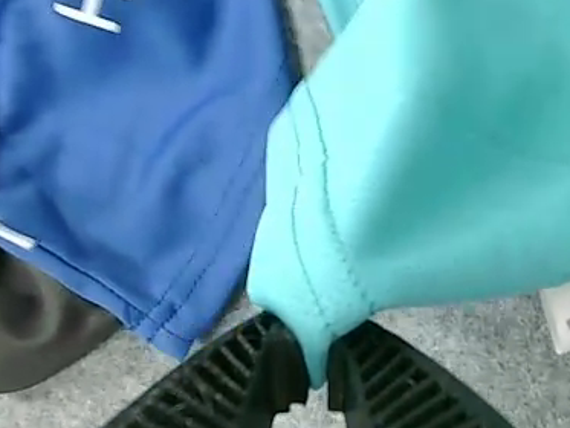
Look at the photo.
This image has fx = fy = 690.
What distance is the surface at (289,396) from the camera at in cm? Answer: 12.1 cm
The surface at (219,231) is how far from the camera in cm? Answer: 23.2 cm
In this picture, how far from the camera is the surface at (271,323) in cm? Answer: 12.5 cm
